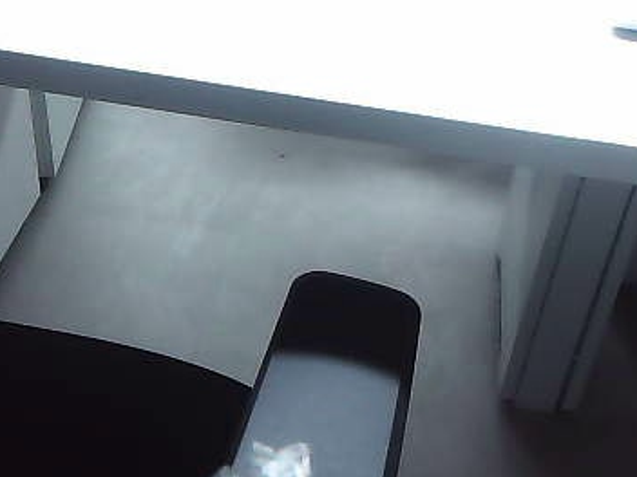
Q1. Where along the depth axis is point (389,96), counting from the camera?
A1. The depth is 0.47 m.

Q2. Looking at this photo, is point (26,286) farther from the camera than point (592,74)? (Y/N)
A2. Y.

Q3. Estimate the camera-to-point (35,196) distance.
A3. Around 1.48 m.

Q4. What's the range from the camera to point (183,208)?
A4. Maybe 1.55 m.

